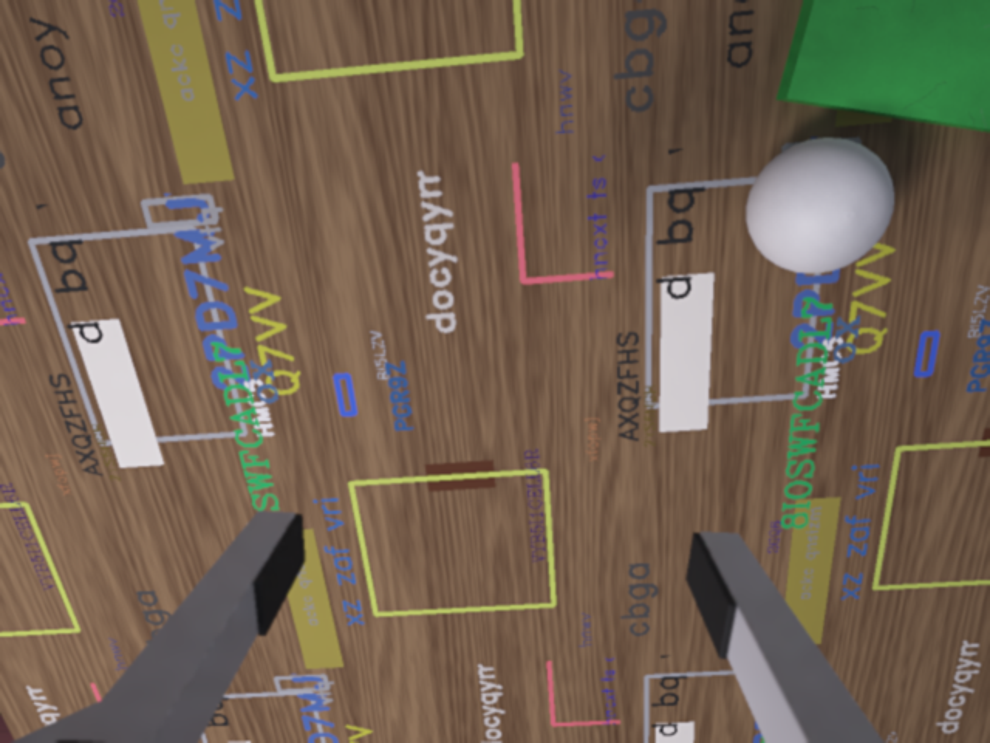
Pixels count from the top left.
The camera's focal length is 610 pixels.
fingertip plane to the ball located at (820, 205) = 7.8 cm
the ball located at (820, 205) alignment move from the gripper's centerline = right 8.8 cm and up 5.9 cm
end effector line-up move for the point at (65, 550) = left 18.8 cm and down 8.7 cm
